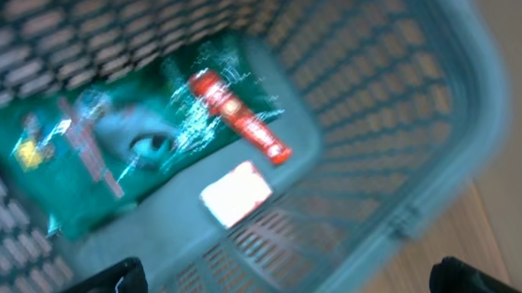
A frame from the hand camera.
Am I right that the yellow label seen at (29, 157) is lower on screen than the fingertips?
No.
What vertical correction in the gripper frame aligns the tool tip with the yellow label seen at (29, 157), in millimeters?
Down: 55 mm.
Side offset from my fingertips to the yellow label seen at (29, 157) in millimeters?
Left: 269 mm.
